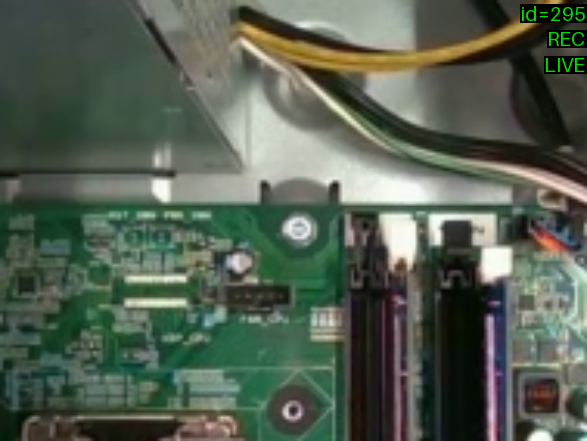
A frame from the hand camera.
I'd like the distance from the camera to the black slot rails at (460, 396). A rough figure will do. 8 inches
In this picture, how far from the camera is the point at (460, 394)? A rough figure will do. 8 inches
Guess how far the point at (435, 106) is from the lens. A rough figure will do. 9 inches
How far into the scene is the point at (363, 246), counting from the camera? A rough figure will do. 8 inches
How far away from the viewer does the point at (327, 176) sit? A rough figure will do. 9 inches
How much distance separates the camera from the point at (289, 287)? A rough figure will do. 8 inches
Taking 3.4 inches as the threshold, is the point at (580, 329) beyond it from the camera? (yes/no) yes
